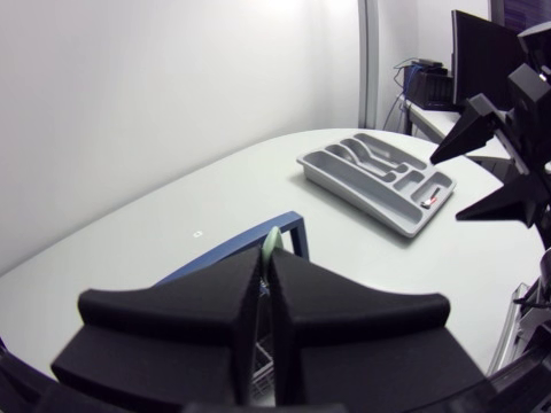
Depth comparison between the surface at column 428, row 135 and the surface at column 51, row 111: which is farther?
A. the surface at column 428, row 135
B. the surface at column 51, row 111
A
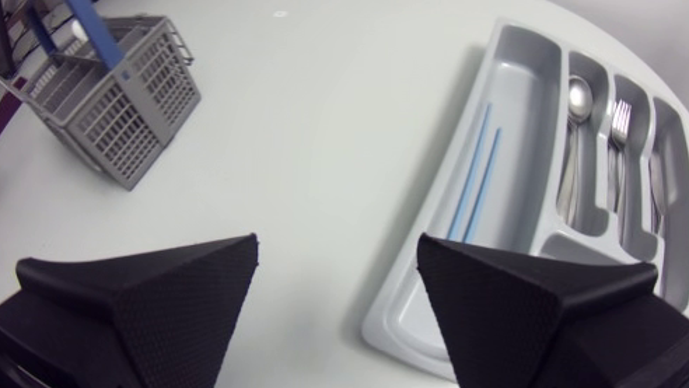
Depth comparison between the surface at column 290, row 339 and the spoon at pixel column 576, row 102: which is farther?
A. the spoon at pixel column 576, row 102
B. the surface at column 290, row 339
A
